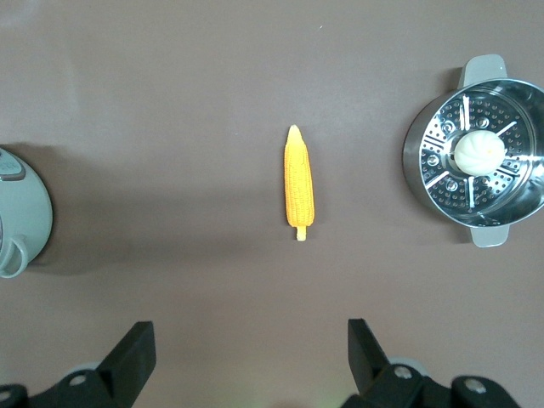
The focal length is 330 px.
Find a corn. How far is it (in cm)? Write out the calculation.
Pixel: (297, 184)
Endpoints: (293, 125), (302, 241)
Size in pixels = sqrt((302 - 293)^2 + (241 - 125)^2) = 116 px
Real size: about 21.0 cm
Depth = focal length * real size / size in pixels = 330 * 21.0 / 116 = 59.7 cm
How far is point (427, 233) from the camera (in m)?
0.621
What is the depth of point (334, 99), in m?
0.586
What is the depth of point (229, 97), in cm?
59.4
